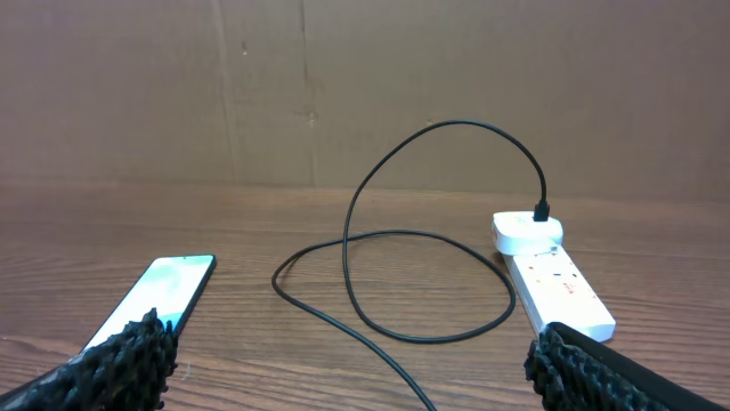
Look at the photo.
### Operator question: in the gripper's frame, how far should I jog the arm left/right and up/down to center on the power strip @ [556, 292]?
Right by 0.179 meters; down by 0.146 meters

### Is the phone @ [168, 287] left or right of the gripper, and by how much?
Left by 0.208 meters

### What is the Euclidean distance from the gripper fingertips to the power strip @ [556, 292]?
0.310 meters

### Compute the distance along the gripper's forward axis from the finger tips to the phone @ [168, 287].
0.248 meters

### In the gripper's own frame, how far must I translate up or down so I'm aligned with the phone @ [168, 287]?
Down by 0.173 meters

